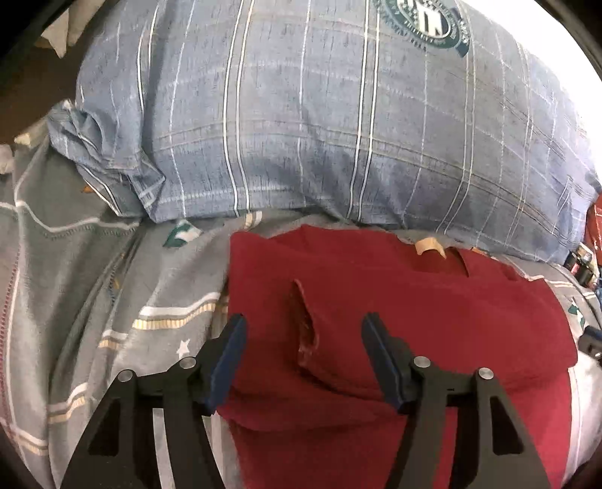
Pixel <173, 351> from pixel <156, 222>, distance (centimeters)?
Answer:
about 18.2 cm
What's the camera depth reading for pixel <417, 94> (centimeters)?
Answer:
about 20.3 cm
How far away from the viewer does pixel <159, 223> sit (centimeters)?
Answer:
about 25.3 cm
Between pixel <173, 351> and pixel <156, 222>, what's closest to the camera?
Answer:
pixel <173, 351>
Between pixel <215, 298> and pixel <418, 163>, which is nearer the lens?
Answer:
pixel <215, 298>
How far into the scene is pixel <307, 196>, counting from the camera (centimeters)?
Answer:
about 25.7 cm
